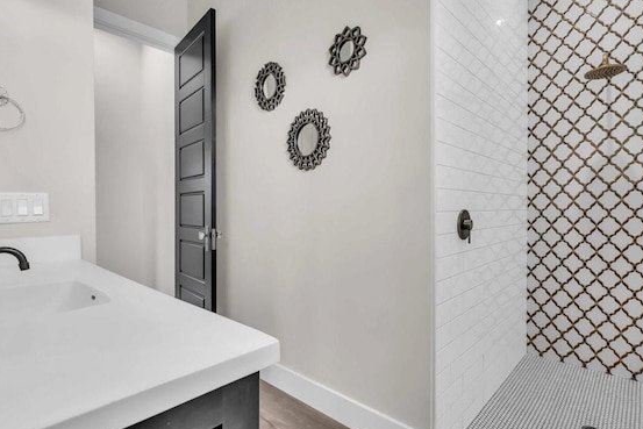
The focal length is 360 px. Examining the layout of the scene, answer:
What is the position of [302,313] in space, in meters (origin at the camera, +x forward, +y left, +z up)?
(2.03, 0.10, -0.55)

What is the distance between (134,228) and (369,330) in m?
2.93

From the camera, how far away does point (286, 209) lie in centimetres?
210

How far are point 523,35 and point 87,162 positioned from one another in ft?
8.78

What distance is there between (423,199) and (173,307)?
1.04 metres

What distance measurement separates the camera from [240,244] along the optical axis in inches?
96.5

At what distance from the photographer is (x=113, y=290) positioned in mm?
958

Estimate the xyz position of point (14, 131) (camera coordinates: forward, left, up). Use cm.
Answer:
(145, 120, 33)

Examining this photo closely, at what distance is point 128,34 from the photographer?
2.62 meters

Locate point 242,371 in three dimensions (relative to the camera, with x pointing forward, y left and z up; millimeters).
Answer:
(554, 119, -238)

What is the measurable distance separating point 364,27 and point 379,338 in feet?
4.75

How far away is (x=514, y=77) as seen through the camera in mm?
2219

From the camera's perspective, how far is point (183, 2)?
2930 mm

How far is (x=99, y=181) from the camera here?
3.45 meters

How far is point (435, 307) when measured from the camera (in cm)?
145

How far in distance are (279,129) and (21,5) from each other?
1.21m

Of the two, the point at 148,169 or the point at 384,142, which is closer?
the point at 384,142

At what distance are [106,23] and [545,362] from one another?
374 cm

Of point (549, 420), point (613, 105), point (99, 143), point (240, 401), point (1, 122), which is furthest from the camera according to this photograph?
point (99, 143)

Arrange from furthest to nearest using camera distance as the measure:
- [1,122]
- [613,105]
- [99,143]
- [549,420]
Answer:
[99,143]
[613,105]
[549,420]
[1,122]

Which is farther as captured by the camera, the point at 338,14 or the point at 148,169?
the point at 148,169

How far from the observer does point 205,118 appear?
2402 mm

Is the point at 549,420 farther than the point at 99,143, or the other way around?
the point at 99,143
